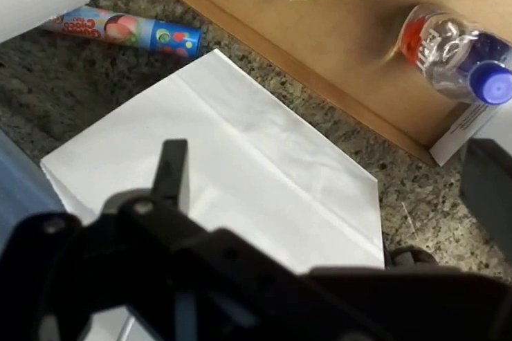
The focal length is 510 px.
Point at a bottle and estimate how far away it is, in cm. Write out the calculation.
Pixel: (461, 56)
Edge pixels: (441, 92), (476, 26)
Size in pixels = √((476 − 441)² + (92 − 26)²) = 75 px
Actual size ≈ 6.3 cm
Depth = focal length × actual size ÷ size in pixels = 510 × 6.3 ÷ 75 = 42.8 cm
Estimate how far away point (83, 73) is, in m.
0.608
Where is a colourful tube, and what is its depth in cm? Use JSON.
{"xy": [110, 26], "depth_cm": 54.8}
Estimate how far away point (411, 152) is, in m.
0.577
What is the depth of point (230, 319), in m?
0.084
